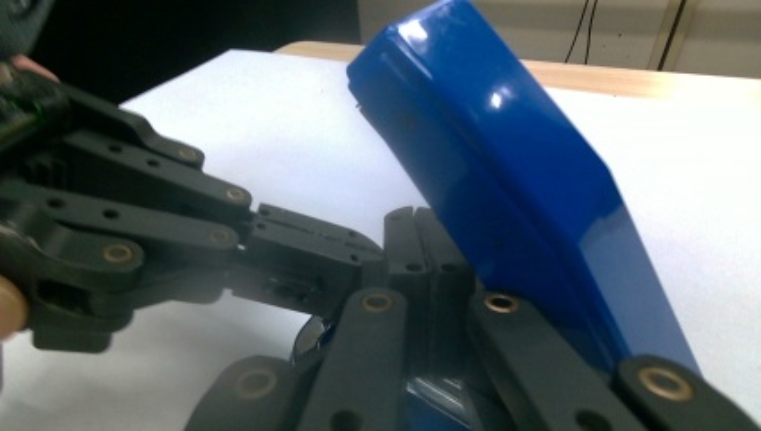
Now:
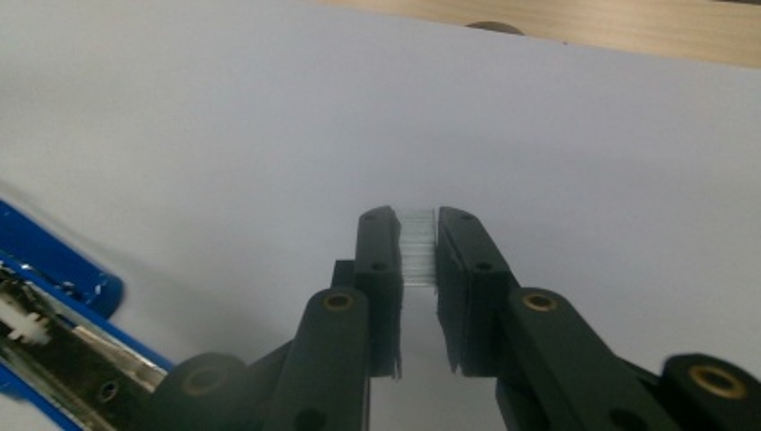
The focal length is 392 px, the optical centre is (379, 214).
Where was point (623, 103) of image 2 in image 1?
out of view
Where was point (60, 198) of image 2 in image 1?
hidden
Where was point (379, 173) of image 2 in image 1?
out of view
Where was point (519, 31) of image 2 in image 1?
out of view
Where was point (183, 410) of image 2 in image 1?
on the gripper
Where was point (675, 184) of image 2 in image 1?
out of view
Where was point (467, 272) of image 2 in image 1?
on the gripper
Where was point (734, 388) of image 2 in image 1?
on the gripper
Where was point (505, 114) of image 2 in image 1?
out of view
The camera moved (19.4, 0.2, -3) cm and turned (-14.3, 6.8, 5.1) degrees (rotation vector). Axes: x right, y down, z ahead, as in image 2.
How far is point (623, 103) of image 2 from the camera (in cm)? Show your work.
In image 1: out of view, so can't triangulate
Depth ≈ 18.4 cm
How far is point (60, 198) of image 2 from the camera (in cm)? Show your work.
In image 1: hidden, so can't triangulate
Depth ≈ 18.9 cm
